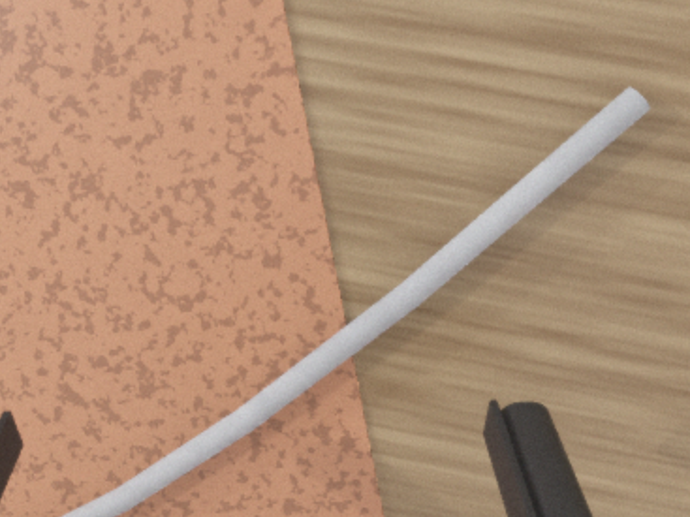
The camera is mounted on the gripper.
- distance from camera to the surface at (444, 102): 0.16 m
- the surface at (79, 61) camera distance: 0.16 m
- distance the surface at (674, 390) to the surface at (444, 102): 0.09 m
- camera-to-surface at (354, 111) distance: 0.16 m
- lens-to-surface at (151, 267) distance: 0.17 m
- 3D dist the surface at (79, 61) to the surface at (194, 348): 0.08 m
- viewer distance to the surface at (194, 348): 0.18 m
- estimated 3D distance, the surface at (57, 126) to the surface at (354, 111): 0.08 m
